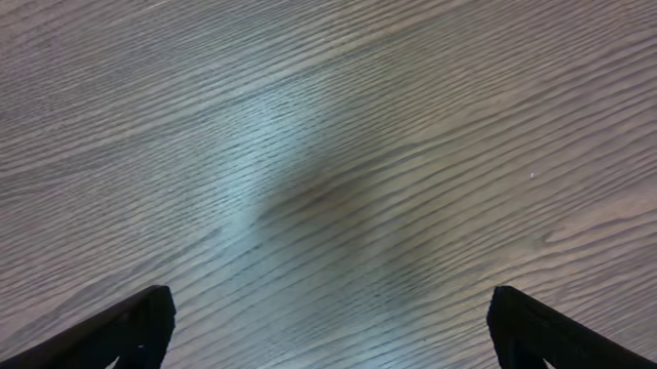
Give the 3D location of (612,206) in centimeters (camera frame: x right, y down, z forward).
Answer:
(24.0, 2.0, 27.6)

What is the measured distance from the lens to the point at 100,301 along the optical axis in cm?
25.5

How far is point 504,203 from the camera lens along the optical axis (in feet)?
0.884

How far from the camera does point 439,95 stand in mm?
257

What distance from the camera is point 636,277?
28.4 cm

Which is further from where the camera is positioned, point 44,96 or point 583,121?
point 583,121

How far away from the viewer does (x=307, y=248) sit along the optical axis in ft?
0.859

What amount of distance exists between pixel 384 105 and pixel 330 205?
8.8 cm

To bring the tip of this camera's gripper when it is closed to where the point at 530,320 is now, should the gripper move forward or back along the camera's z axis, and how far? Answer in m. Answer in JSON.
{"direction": "back", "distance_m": 0.020}

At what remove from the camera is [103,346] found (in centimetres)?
6.8

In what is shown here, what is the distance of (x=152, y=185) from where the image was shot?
0.819 ft

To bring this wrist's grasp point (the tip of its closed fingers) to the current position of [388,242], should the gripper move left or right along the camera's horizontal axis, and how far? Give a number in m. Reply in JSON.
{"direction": "right", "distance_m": 0.050}

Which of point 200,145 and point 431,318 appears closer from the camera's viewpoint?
point 200,145

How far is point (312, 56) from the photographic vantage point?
248 mm

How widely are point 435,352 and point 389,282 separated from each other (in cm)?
7.4

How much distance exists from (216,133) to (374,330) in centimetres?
20.1

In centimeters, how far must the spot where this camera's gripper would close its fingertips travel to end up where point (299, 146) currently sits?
17.2

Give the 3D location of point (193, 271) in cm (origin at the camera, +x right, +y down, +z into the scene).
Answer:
(-10.3, 6.8, 25.8)

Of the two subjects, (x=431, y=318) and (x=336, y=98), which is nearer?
(x=336, y=98)

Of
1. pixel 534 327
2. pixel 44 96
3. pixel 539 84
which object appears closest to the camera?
pixel 534 327

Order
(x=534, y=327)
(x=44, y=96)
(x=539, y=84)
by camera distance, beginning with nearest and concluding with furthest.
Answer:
(x=534, y=327) → (x=44, y=96) → (x=539, y=84)

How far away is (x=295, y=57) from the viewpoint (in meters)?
0.248

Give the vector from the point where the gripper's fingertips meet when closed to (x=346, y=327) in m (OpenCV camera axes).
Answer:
(0.017, 0.083, 0.176)

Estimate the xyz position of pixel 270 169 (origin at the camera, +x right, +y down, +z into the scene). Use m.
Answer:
(-0.042, -0.010, 0.254)

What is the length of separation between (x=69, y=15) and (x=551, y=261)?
41.8 cm

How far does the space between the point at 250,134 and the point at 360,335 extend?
0.184 m

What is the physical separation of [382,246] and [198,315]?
0.509 feet
